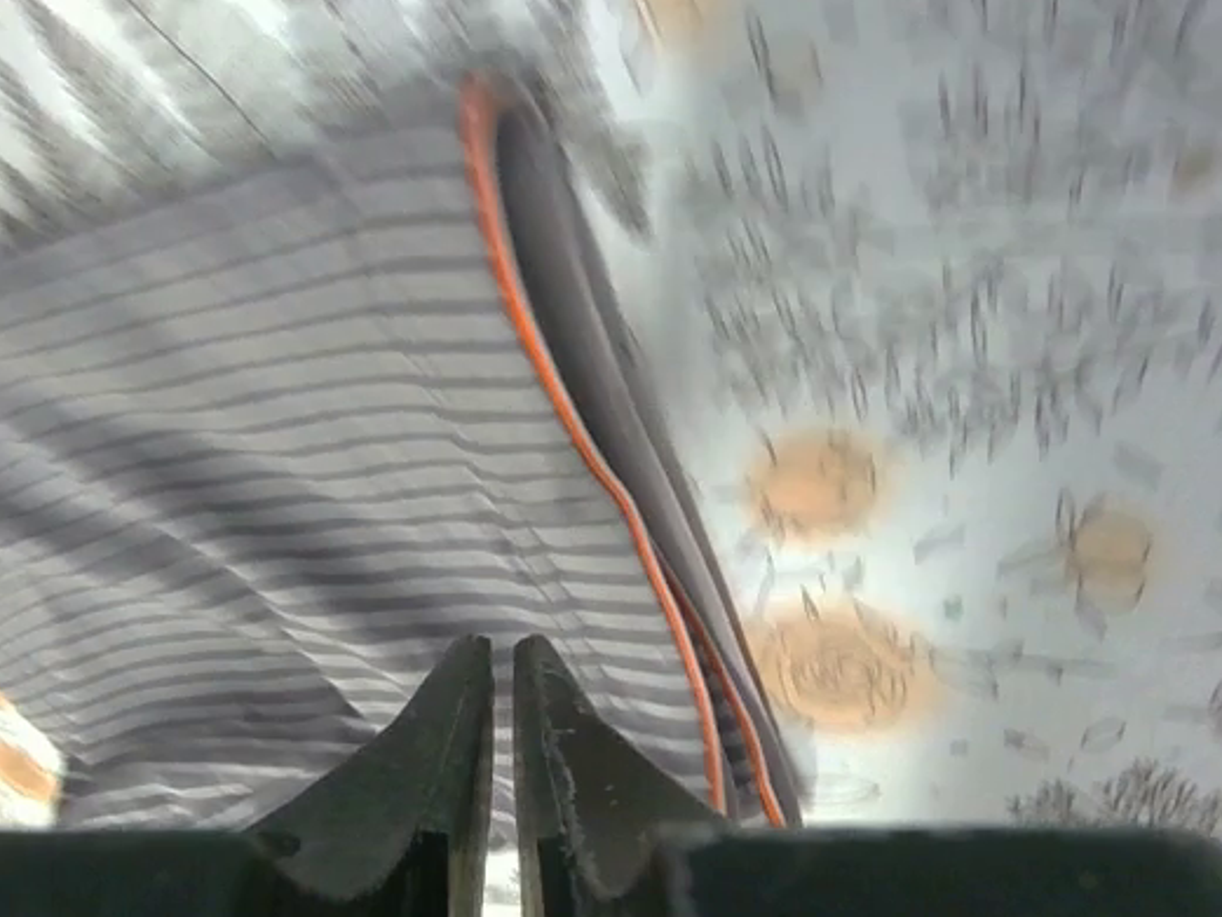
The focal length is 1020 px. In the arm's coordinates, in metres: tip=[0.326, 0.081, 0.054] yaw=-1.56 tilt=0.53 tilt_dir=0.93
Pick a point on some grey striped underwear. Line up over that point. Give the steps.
Grey striped underwear: at (188, 460)
Spot straight below the gripper: (613, 503)
Offset right in the picture ≈ -0.098 m
Offset up in the picture ≈ -0.011 m, after correcting for the viewing angle (in raw pixels, the point is above the landing spot)
Picture right, in the arm's axes = (cos(yaw), sin(yaw)) = (cos(-1.56), sin(-1.56)) = (0.011, -1.000)
Picture up, in the arm's axes = (-sin(yaw), cos(yaw)) = (1.000, 0.011)
Move = offset right × picture right + offset up × picture up = -0.098 × (0.011, -1.000) + (-0.011) × (1.000, 0.011) = (-0.012, 0.098) m
Goal = tip + move = (0.326, 0.081) + (-0.012, 0.098) = (0.314, 0.179) m
Length of the move = √((-0.012)² + 0.098²) = 0.099 m
Lined up to begin with (within 0.02 m)? 0.099 ≥ 0.02, so no
